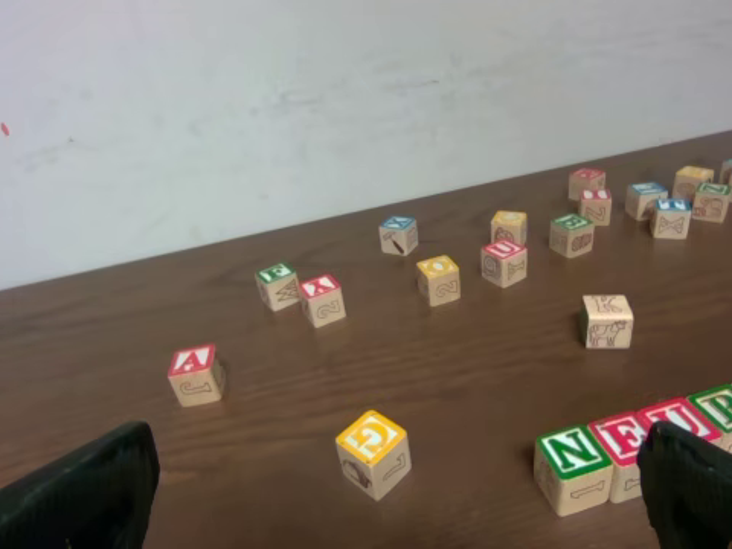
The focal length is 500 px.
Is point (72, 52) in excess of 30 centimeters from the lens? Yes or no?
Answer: yes
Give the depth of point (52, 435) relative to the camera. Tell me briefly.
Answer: That's 36 centimeters.
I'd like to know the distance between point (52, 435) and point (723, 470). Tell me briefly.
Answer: 41 centimeters or so.
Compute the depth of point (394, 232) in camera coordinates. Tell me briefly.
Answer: About 51 centimeters.
